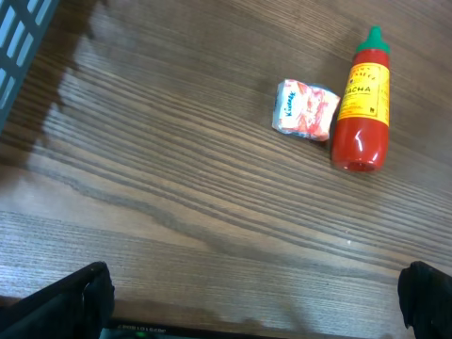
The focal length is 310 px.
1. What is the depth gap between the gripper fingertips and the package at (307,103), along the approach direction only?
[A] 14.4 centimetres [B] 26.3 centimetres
[B]
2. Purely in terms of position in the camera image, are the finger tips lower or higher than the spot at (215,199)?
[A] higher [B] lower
[B]
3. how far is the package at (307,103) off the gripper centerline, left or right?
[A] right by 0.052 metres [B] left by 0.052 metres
[A]
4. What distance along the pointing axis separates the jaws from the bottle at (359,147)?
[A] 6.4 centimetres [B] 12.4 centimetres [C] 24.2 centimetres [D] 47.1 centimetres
[C]
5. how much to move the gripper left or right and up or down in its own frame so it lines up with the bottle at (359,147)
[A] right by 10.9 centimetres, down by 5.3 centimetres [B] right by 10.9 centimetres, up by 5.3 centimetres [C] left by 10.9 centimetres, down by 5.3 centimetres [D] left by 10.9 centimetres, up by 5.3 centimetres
[A]
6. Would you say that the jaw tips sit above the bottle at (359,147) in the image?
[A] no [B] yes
[A]
